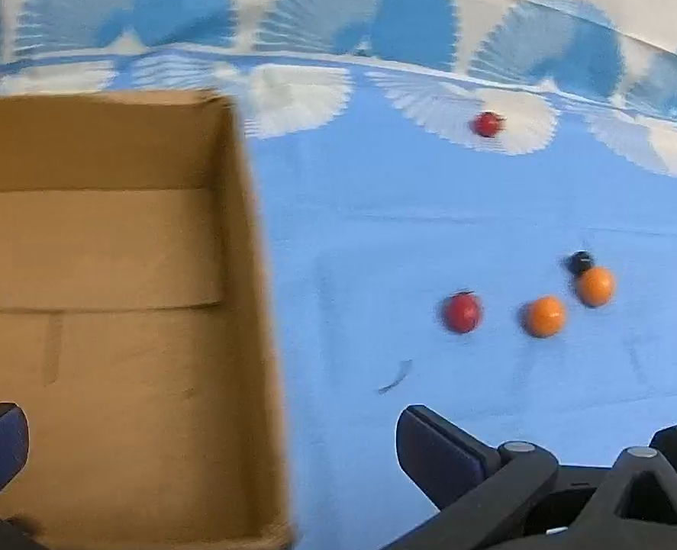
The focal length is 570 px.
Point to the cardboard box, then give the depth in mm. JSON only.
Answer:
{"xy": [256, 297], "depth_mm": 330}

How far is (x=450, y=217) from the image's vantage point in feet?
1.895

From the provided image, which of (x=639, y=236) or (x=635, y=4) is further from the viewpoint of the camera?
(x=635, y=4)

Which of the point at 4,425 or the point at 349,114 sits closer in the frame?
the point at 4,425

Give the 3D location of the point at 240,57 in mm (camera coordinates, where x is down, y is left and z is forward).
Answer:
(-270, 113, 661)

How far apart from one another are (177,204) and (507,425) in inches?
13.27

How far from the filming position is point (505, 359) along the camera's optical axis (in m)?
0.483

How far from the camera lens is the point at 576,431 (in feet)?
1.472

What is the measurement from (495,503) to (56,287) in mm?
400

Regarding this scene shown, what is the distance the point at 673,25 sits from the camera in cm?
74.3

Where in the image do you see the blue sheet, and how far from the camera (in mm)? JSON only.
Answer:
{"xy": [347, 236], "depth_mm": 535}

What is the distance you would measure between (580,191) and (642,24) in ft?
1.136

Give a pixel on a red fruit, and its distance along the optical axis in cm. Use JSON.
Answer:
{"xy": [463, 310], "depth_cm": 48.3}

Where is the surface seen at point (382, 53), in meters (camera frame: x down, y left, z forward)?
(-0.288, -0.067, 0.707)

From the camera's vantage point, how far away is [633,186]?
68.8 cm

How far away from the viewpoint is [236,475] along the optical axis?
34.4cm

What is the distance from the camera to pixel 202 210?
47.8cm

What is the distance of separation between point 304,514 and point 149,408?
0.424ft

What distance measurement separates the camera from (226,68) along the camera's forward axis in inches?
25.70

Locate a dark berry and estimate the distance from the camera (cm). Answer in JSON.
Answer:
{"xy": [578, 263], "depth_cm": 56.0}

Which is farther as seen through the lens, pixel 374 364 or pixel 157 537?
pixel 374 364
